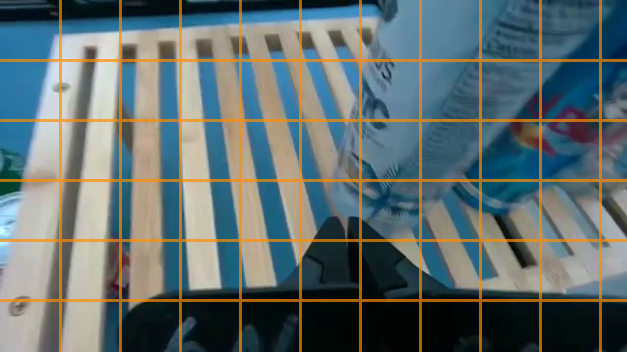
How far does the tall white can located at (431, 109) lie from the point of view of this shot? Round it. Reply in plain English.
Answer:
The tall white can located at (431, 109) is at a depth of 0.11 m.
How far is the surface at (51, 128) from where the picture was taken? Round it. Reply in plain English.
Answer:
The distance between the lens and the surface at (51, 128) is 0.19 m.
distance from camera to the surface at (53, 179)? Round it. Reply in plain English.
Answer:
Along the camera's viewing axis, the surface at (53, 179) is 0.17 m out.
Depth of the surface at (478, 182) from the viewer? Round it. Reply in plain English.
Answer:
The range from the camera to the surface at (478, 182) is 0.18 m.
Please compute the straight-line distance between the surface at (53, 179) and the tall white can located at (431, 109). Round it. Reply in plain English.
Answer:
Measured in 3D, the distance from the surface at (53, 179) to the tall white can located at (431, 109) is 0.20 m.
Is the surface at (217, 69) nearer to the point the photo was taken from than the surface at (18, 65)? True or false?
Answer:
True.
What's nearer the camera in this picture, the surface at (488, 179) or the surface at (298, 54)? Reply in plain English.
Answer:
Comparing the surface at (488, 179) and the surface at (298, 54), the smaller distance from the camera belongs to the surface at (488, 179).
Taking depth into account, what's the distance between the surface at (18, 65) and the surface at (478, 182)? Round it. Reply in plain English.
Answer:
The surface at (478, 182) lies at a distance from the surface at (18, 65) of about 0.57 m.
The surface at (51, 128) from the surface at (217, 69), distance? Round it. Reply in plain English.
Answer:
The distance separating the surface at (51, 128) and the surface at (217, 69) is roughly 0.11 m.
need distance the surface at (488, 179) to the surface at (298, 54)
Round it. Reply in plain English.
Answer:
Straight-line distance, the surface at (488, 179) to the surface at (298, 54): 0.17 m.
